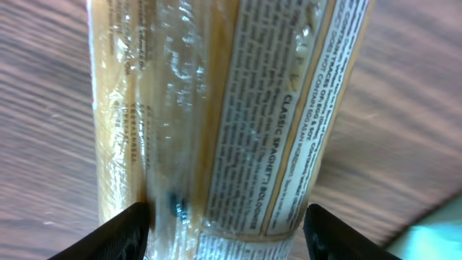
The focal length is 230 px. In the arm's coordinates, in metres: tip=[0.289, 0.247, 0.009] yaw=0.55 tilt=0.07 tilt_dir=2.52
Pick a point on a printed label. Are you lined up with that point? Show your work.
Printed label: at (296, 176)
Where the gripper would land: (228, 214)
Error right in the image ≈ 0.024 m
Error up in the image ≈ 0.023 m
Image right, in the arm's axes = (cos(yaw), sin(yaw)) = (cos(0.55), sin(0.55)) = (0.853, 0.523)
Image up, in the arm's axes = (-sin(yaw), cos(yaw)) = (-0.523, 0.853)
Move = error right · image right + error up · image up = 0.024 · (0.853, 0.523) + 0.023 · (-0.523, 0.853) = (0.008, 0.032) m
Goal = tip + move = (0.289, 0.247) + (0.008, 0.032) = (0.297, 0.279) m
Distance to move = √(0.008² + 0.032²) = 0.033 m
Lined up (within 0.02 m)? 0.033 ≥ 0.02, so no
